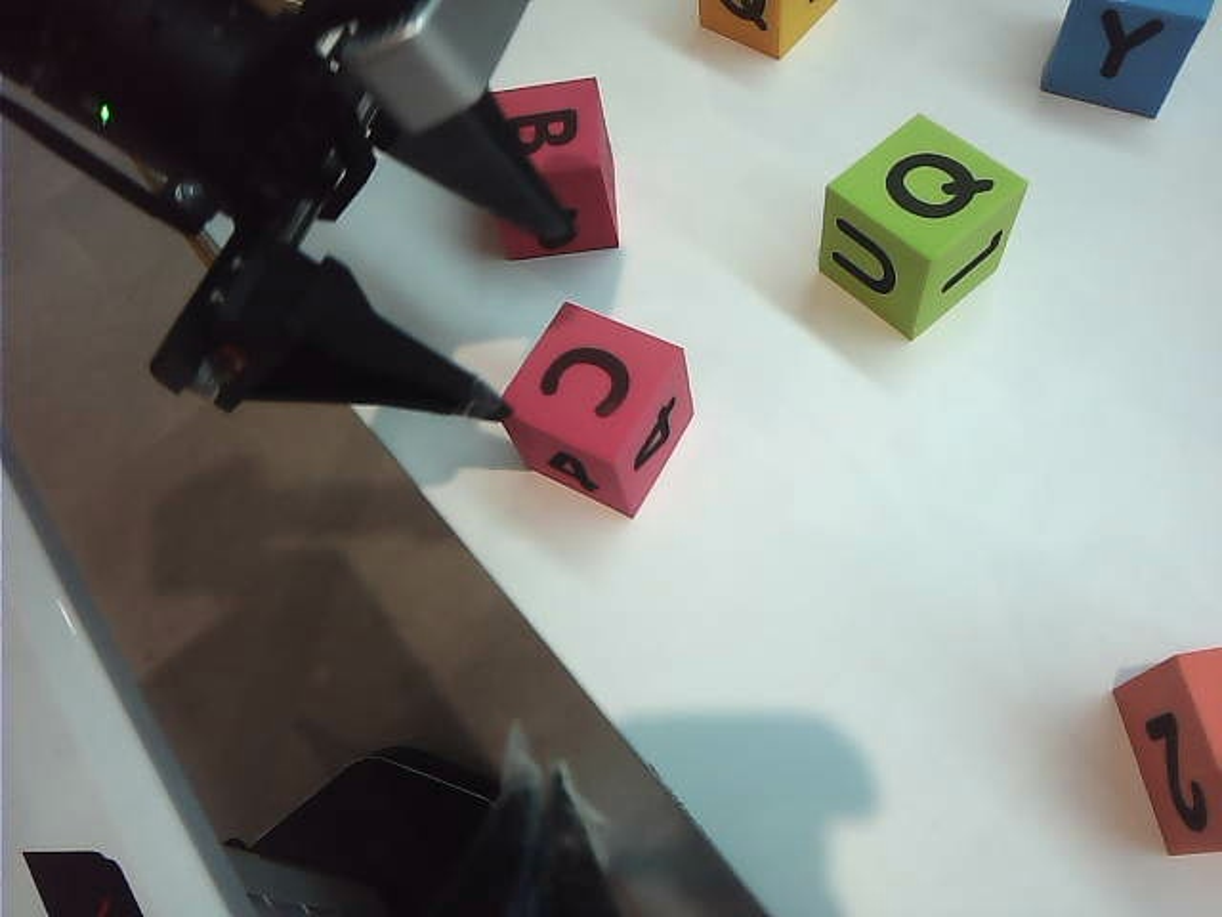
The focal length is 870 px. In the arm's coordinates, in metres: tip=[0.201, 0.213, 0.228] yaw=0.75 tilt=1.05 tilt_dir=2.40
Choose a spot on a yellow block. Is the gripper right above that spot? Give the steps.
Yellow block: at (770, 37)
Spot straight below the gripper: (683, 879)
Gap right in the image ≈ 0.047 m
Gap up in the image ≈ 0.363 m
Image right, in the arm's axes = (cos(yaw), sin(yaw)) = (cos(0.75), sin(0.75)) = (0.732, 0.682)
Image up, in the arm's axes = (-sin(yaw), cos(yaw)) = (-0.682, 0.732)
Move = gap right × image right + gap up × image up = 0.047 × (0.732, 0.682) + 0.363 × (-0.682, 0.732) = (-0.213, 0.298) m
New position = tip + move = (0.201, 0.213) + (-0.213, 0.298) = (-0.012, 0.511) m
Distance to move = √((-0.213)² + 0.298²) = 0.366 m
Lined up (within 0.02 m)? 0.366 ≥ 0.02, so no
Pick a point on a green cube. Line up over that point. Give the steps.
Green cube: at (919, 220)
Spot straight below the gripper: (683, 879)
Gap right in the image ≈ 0.091 m
Gap up in the image ≈ 0.212 m
Image right, in the arm's axes = (cos(yaw), sin(yaw)) = (cos(0.75), sin(0.75)) = (0.732, 0.682)
Image up, in the arm's axes = (-sin(yaw), cos(yaw)) = (-0.682, 0.732)
Move = gap right × image right + gap up × image up = 0.091 × (0.732, 0.682) + 0.212 × (-0.682, 0.732) = (-0.078, 0.217) m
New position = tip + move = (0.201, 0.213) + (-0.078, 0.217) = (0.123, 0.430) m
Distance to move = √((-0.078)² + 0.217²) = 0.231 m
Lined up before moving (within 0.02 m)? 0.231 ≥ 0.02, so no
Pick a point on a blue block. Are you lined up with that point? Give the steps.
Blue block: at (1117, 56)
Spot straight below the gripper: (683, 879)
Gap right in the image ≈ 0.188 m
Gap up in the image ≈ 0.312 m
Image right, in the arm's axes = (cos(yaw), sin(yaw)) = (cos(0.75), sin(0.75)) = (0.732, 0.682)
Image up, in the arm's axes = (-sin(yaw), cos(yaw)) = (-0.682, 0.732)
Move = gap right × image right + gap up × image up = 0.188 × (0.732, 0.682) + 0.312 × (-0.682, 0.732) = (-0.075, 0.357) m
New position = tip + move = (0.201, 0.213) + (-0.075, 0.357) = (0.126, 0.570) m
Distance to move = √((-0.075)² + 0.357²) = 0.365 m
Lined up (within 0.02 m)? 0.365 ≥ 0.02, so no
